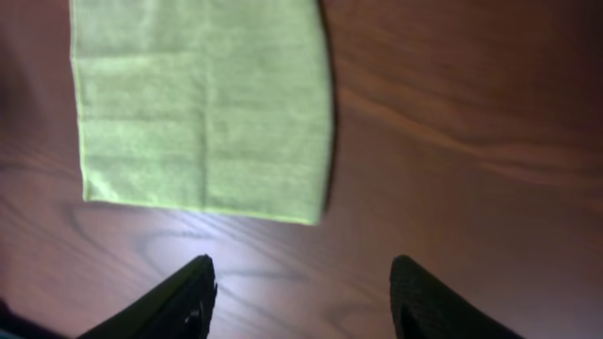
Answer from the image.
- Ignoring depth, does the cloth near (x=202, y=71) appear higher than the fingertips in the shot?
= yes
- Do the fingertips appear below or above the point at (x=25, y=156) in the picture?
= below
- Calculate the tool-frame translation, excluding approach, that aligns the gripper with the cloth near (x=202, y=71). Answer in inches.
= left by 4.0, then up by 1.2
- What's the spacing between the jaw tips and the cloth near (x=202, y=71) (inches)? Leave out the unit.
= 11.1
